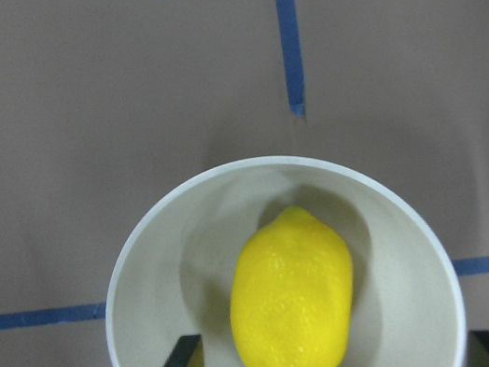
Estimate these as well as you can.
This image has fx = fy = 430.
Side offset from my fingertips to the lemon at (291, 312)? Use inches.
left by 0.6 inches
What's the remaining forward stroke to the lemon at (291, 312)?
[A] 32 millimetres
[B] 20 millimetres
A
